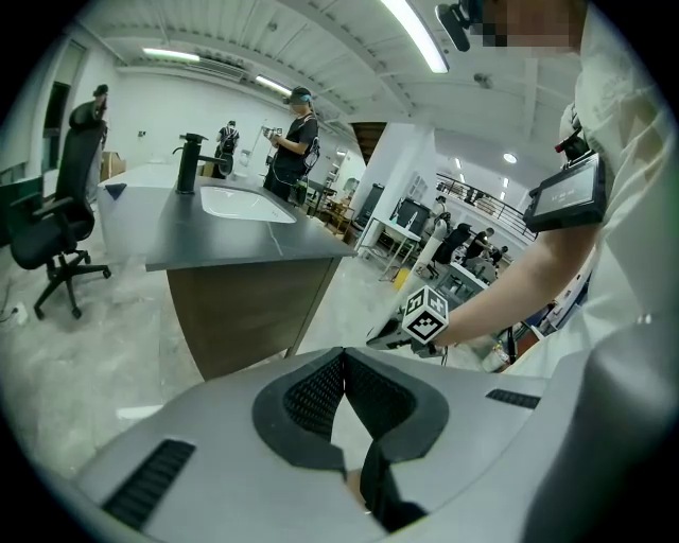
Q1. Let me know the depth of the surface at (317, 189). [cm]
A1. 296 cm

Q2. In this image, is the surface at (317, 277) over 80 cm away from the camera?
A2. no

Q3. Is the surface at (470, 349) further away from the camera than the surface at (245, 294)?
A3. yes

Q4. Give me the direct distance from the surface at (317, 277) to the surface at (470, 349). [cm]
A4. 238 cm

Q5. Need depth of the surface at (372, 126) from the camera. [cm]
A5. 300 cm

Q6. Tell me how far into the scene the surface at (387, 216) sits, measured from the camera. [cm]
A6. 263 cm

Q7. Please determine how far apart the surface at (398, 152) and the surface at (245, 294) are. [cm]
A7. 366 cm

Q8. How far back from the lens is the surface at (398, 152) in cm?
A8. 270 cm

